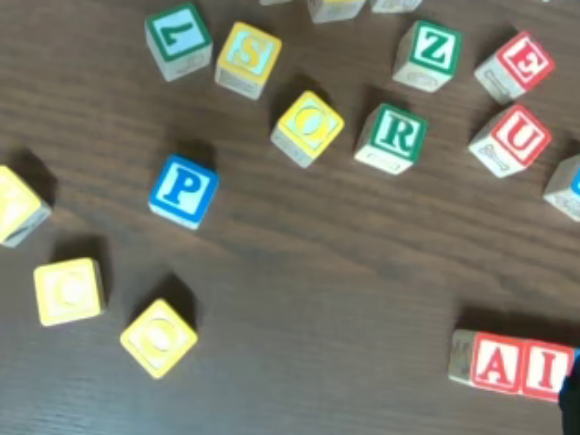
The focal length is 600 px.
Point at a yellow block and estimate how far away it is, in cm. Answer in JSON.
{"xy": [158, 339], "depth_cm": 31.1}
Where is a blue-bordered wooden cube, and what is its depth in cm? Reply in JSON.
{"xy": [186, 186], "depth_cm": 32.7}
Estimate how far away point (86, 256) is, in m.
0.342
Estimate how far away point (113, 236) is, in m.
0.347
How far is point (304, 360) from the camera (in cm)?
34.8
